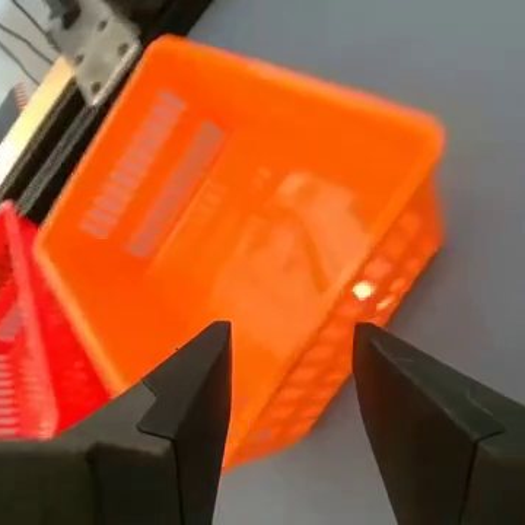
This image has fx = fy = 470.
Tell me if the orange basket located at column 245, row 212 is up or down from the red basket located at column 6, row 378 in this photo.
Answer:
up
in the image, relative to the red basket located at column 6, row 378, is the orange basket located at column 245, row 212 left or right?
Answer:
right
